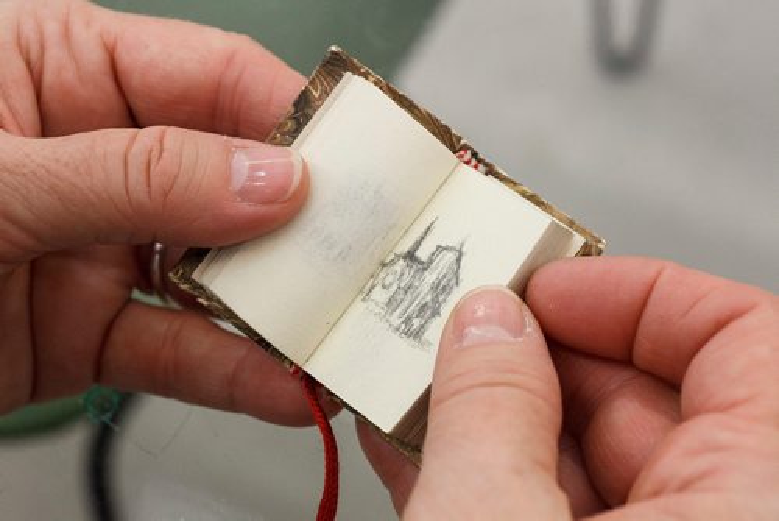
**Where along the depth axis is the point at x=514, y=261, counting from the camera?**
Around 9.7 in.

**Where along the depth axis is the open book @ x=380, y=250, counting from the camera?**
Around 10.0 in.

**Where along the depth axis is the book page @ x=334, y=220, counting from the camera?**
Around 9.9 in.

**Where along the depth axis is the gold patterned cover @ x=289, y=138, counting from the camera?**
Around 10.1 in.

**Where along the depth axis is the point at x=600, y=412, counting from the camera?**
Around 10.0 in.

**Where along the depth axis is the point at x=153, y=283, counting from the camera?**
Around 13.4 in.

